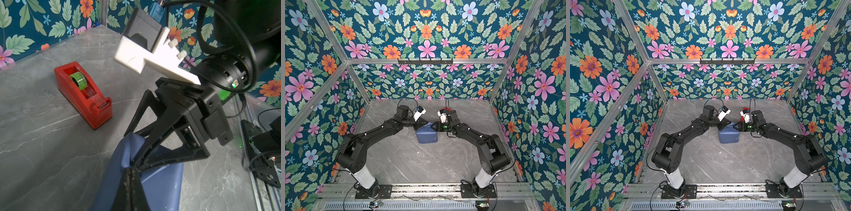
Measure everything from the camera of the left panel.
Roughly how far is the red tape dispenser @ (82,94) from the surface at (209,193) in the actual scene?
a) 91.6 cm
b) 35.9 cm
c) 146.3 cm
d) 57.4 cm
b
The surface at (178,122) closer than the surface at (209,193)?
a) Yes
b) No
a
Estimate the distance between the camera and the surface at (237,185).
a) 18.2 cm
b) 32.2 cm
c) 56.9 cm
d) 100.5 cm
b
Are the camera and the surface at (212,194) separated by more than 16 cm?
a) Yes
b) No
a
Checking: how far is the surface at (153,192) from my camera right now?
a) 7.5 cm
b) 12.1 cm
b
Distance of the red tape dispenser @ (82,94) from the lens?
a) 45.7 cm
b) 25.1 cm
b
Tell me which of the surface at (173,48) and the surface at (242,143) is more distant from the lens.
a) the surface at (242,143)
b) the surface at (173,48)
a
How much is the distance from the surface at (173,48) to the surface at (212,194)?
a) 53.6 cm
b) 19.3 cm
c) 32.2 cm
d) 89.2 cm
c
